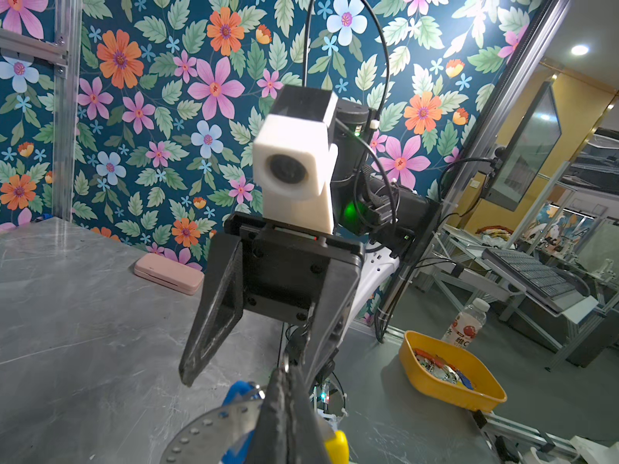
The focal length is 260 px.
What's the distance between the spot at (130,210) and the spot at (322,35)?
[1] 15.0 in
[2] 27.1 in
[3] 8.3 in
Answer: 2
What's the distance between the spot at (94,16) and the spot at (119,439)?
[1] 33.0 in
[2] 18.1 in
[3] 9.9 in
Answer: 1
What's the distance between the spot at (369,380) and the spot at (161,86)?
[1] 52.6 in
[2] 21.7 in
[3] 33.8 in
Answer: 3
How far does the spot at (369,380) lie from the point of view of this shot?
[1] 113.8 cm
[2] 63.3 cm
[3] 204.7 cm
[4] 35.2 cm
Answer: 2
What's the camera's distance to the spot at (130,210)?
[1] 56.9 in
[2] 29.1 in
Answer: 2
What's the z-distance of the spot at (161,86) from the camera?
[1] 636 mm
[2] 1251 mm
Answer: 1
